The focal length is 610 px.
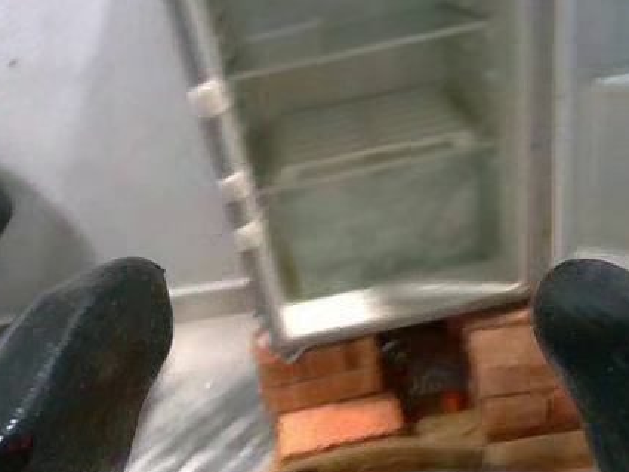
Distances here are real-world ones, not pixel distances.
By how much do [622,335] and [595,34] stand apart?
0.652 metres

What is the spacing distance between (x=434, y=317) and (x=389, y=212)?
7.28 inches

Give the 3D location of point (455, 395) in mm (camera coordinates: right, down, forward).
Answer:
(256, 293, 1085)

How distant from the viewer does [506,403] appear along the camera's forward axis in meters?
0.930

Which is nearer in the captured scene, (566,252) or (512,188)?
(566,252)

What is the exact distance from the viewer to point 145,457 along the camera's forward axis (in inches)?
44.40

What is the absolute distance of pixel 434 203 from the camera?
0.968 metres

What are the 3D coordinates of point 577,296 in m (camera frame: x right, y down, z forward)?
(0.038, 0.009, 0.087)

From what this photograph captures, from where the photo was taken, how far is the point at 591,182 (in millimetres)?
713

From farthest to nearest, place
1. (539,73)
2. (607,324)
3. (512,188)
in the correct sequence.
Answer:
(512,188), (539,73), (607,324)

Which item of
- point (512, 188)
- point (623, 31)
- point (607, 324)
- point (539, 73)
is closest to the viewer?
point (607, 324)

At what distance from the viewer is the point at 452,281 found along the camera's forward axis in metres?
1.005

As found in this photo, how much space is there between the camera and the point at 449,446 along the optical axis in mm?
977

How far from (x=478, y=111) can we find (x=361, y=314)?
14.87 inches

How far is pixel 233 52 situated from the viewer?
2.794ft

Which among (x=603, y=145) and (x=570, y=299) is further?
(x=603, y=145)

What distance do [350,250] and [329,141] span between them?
18.2 cm

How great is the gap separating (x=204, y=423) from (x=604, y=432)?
3.856ft

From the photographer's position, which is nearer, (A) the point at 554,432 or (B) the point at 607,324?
(B) the point at 607,324

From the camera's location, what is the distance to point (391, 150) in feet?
3.000

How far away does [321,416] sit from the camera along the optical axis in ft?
3.436

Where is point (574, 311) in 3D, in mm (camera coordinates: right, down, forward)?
(38, 11, 86)

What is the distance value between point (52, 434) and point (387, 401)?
103.1 cm
